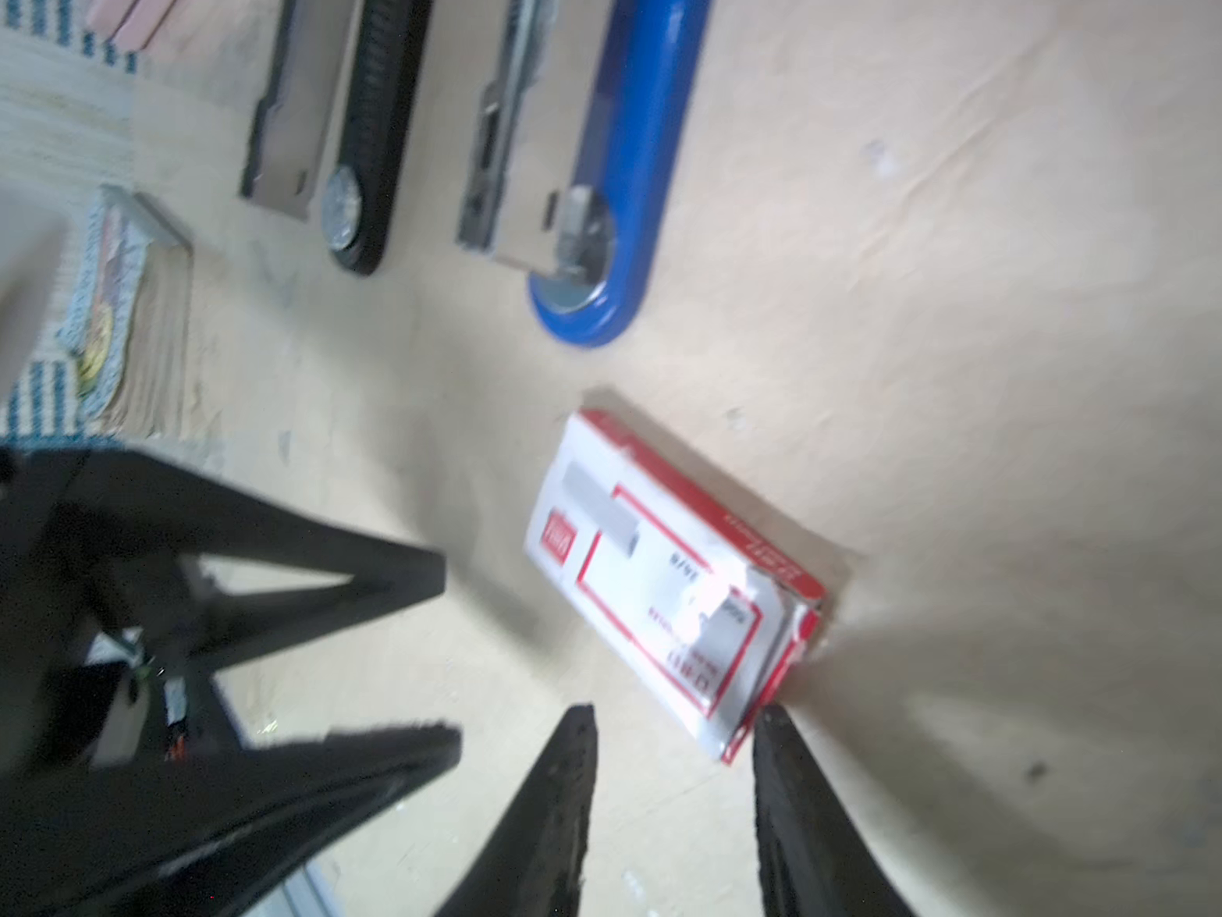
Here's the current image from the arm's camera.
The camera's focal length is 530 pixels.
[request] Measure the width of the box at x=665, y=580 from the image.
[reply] Around 4.1 cm across.
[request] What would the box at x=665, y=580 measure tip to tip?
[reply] Best guess, 7.0 cm.
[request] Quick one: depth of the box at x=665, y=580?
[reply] Around 11.3 cm.
